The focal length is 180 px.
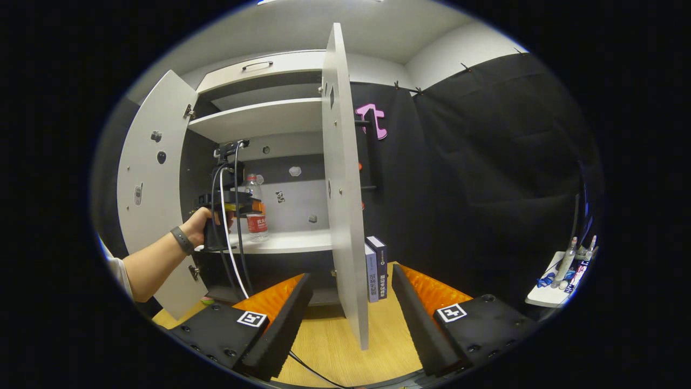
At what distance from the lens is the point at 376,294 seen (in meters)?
0.597

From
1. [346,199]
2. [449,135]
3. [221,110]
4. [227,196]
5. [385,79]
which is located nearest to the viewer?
[346,199]

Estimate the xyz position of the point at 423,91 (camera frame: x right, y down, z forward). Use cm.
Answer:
(53.4, -84.2, 88.1)

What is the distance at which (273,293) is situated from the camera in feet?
0.334

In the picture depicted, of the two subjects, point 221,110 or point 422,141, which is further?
point 422,141

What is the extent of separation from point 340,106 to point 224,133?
1.829 ft

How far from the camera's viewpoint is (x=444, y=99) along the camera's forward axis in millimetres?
750

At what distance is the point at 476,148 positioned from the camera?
2.107ft

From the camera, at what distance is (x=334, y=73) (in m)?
0.201

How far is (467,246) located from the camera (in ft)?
2.379

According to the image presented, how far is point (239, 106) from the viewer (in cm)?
52.6

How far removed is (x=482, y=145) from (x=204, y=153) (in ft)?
4.028

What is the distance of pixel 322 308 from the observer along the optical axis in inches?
19.54

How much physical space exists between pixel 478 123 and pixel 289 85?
34.25 inches

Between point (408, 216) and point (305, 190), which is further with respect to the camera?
point (408, 216)

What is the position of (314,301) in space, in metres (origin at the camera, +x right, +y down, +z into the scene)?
(-0.089, 0.334, 0.408)

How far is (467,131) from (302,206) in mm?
925

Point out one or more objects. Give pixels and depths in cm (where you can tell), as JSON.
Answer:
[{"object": "small white table", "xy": [545, 294]}, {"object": "bottle", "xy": [257, 220], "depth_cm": 49.0}]
